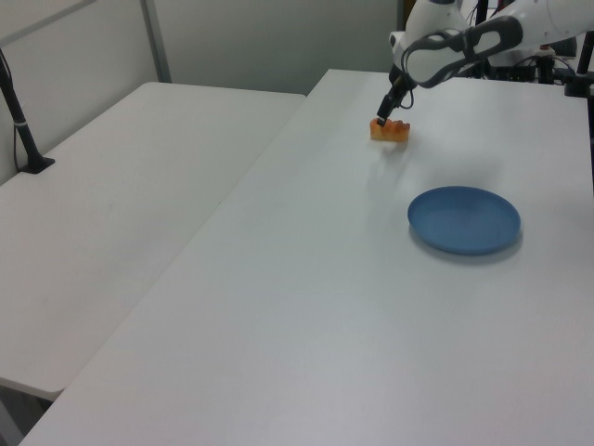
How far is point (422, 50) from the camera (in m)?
1.149
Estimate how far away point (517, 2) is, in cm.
102.8
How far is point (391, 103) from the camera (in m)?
1.363
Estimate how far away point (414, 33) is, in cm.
123.9
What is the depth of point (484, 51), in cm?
106.6
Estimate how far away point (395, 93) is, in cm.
137.7
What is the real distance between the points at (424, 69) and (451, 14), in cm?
14.1
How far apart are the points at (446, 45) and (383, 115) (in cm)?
30.7
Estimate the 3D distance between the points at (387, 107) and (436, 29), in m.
0.224
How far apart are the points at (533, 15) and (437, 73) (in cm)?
20.8
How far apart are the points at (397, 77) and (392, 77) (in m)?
0.019
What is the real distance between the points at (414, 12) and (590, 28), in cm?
37.4
